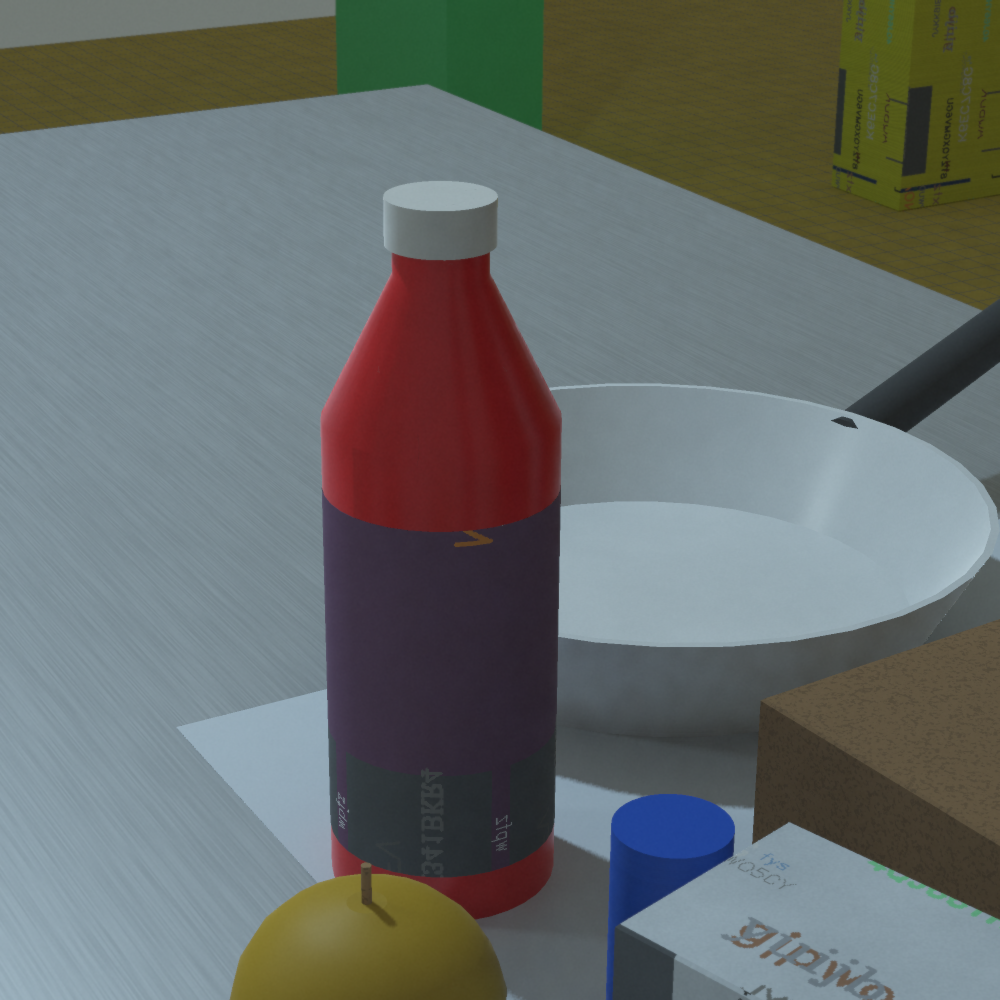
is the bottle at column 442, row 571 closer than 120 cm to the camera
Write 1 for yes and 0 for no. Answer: 1
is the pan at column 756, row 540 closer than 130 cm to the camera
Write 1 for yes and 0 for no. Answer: 1
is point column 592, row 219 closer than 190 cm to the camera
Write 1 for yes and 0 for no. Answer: 1
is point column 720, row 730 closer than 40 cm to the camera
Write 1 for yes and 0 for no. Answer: 0
